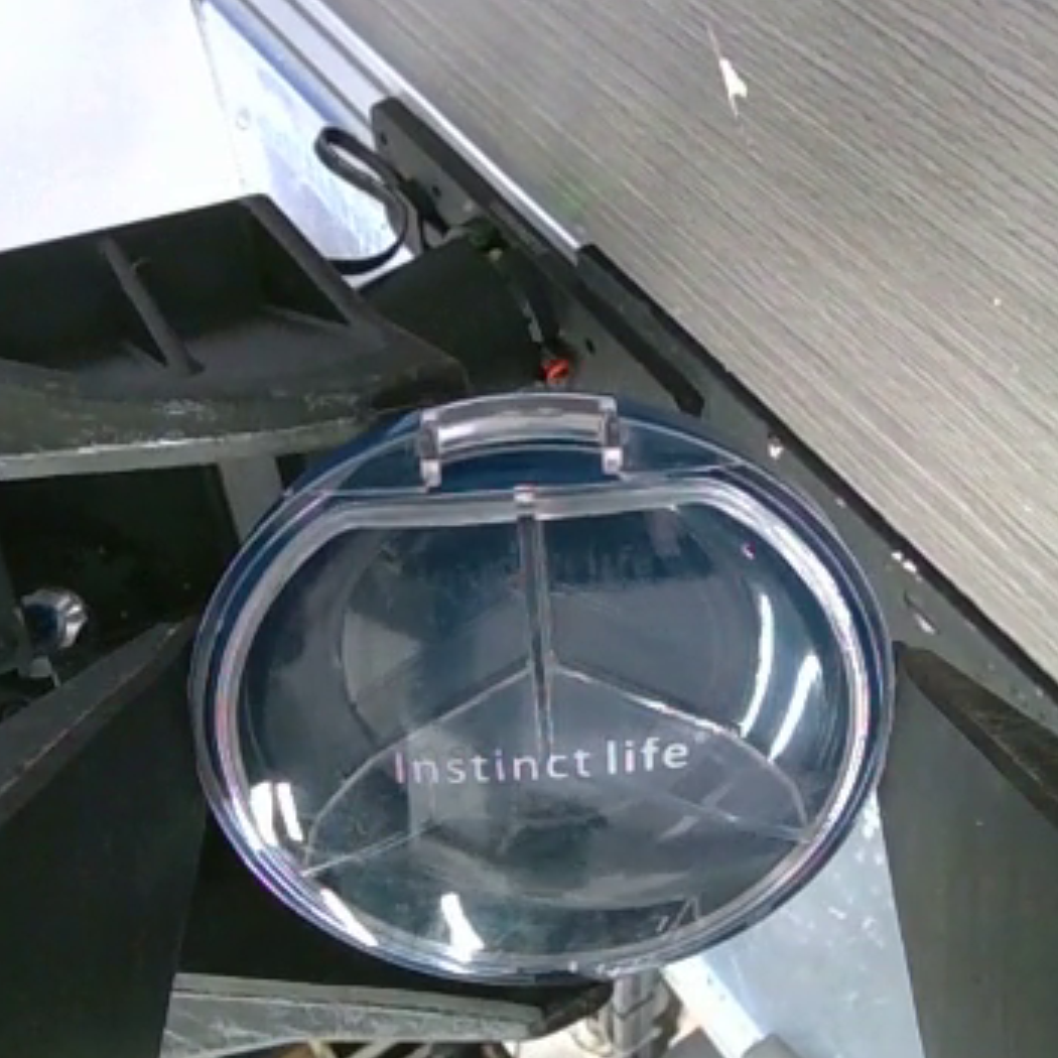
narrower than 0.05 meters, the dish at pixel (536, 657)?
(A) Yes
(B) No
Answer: B
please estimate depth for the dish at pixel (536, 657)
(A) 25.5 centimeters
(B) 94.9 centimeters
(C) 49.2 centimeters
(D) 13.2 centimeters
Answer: D
